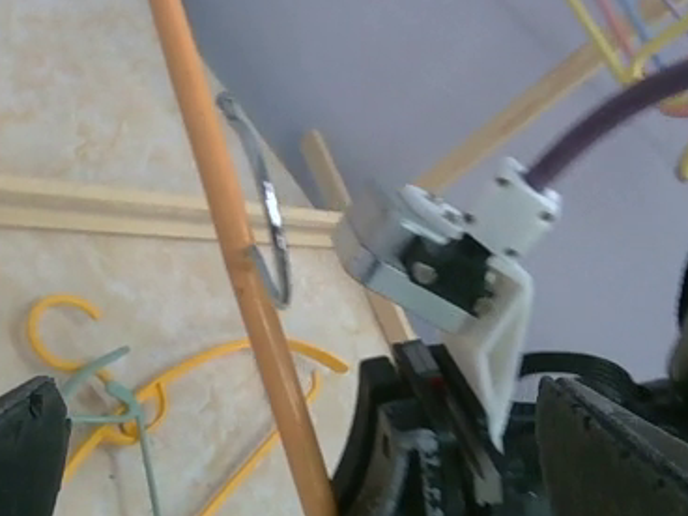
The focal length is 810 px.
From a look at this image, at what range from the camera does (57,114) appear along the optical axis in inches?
25.58

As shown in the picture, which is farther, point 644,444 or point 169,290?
point 169,290

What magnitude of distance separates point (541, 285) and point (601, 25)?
0.262 metres

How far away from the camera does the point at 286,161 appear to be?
3.001 ft

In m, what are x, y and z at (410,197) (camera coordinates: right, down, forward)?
(0.017, -0.016, 0.222)

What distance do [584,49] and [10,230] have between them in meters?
0.486

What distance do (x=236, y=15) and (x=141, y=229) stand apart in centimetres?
37.0

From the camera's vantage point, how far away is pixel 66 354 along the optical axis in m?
0.529

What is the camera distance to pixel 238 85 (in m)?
0.930

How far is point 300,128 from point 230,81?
0.101 metres

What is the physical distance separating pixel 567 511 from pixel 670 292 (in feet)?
2.395

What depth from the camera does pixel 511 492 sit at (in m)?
0.228

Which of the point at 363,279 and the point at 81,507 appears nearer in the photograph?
the point at 363,279

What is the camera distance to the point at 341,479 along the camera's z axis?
274 millimetres

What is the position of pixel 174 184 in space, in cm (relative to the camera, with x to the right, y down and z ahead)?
(-15.1, -6.5, 71.0)

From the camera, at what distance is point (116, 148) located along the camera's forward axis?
681 millimetres

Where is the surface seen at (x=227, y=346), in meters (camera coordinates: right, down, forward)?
(-0.093, 0.070, 0.628)

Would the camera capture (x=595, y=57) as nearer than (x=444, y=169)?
Yes

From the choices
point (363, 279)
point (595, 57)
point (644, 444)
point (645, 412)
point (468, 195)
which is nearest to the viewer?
point (644, 444)

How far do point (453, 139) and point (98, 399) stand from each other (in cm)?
47.4

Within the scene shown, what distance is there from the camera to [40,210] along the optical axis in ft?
1.836

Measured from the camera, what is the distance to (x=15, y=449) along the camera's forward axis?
0.119m

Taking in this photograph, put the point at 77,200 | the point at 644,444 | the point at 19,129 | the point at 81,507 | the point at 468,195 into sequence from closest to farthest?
the point at 644,444 → the point at 81,507 → the point at 77,200 → the point at 19,129 → the point at 468,195
